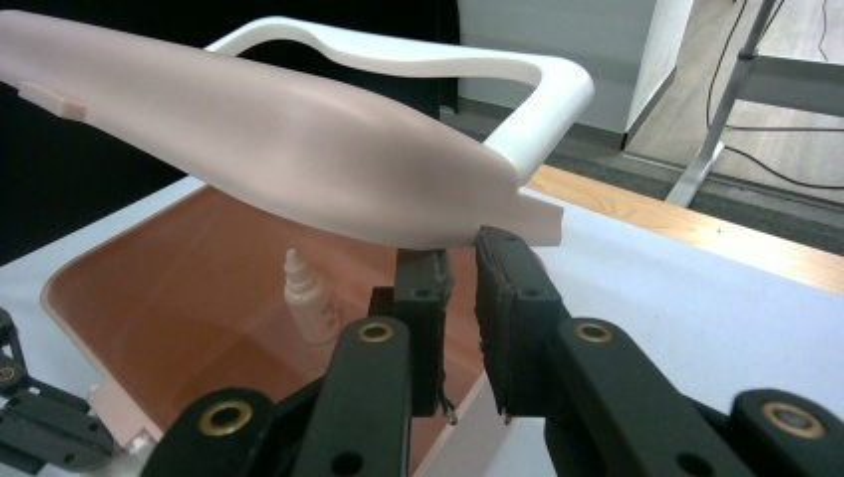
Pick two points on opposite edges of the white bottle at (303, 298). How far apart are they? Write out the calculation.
Actual span: about 2.7 cm
Edges: (289, 305), (324, 288)
Span in pixels = sqrt((324 - 289)^2 + (305 - 288)^2) = 39 px
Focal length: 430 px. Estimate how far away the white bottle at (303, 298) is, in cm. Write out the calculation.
Distance = focal length * actual span / span in pixels = 430 * 2.7 / 39 = 29.8 cm
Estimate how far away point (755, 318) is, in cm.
31.7
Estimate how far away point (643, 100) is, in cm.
169.6
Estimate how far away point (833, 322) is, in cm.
31.0
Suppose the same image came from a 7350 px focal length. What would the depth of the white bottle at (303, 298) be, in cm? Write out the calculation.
Distance = focal length * actual span / span in pixels = 7350 * 2.7 / 39 = 508.8 cm
